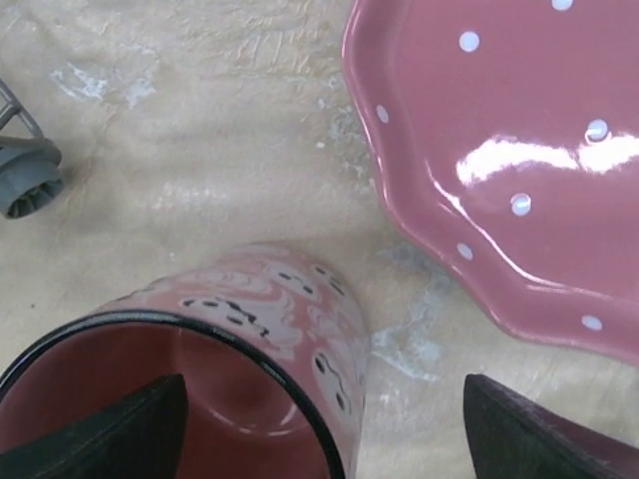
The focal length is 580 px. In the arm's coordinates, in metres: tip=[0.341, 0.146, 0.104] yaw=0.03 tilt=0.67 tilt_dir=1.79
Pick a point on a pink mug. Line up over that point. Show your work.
Pink mug: pixel (244, 323)
Where the gripper would land: (321, 383)
Offset right in the picture ≈ -0.013 m
Offset up in the picture ≈ 0.018 m
Picture right, in the arm's axes = (cos(yaw), sin(yaw)) = (cos(0.03), sin(0.03)) = (1.000, 0.030)
Picture up, in the arm's axes = (-sin(yaw), cos(yaw)) = (-0.030, 1.000)
Move = offset right × picture right + offset up × picture up = -0.013 × (1.000, 0.030) + 0.018 × (-0.030, 1.000) = (-0.014, 0.018) m
Goal = tip + move = (0.341, 0.146) + (-0.014, 0.018) = (0.327, 0.164) m
Distance to move = √((-0.014)² + 0.018²) = 0.023 m
Lined up to begin with (within 0.02 m)? 0.023 ≥ 0.02, so no
